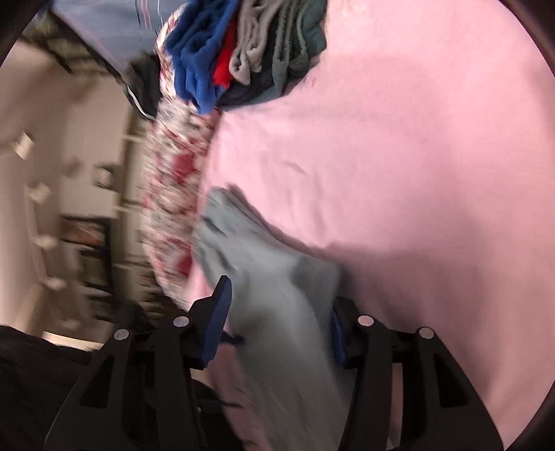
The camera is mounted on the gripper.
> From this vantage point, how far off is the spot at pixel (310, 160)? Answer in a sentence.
The spot at pixel (310, 160) is at a depth of 13.1 cm.
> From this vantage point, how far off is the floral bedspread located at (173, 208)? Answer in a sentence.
The floral bedspread located at (173, 208) is at a depth of 45.9 cm.
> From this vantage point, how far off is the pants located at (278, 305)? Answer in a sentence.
The pants located at (278, 305) is at a depth of 13.9 cm.
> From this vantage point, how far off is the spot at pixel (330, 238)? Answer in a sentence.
The spot at pixel (330, 238) is at a depth of 11.3 cm.
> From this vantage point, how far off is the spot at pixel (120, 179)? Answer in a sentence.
The spot at pixel (120, 179) is at a depth of 190.9 cm.
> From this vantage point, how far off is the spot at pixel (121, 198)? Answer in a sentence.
The spot at pixel (121, 198) is at a depth of 199.3 cm.
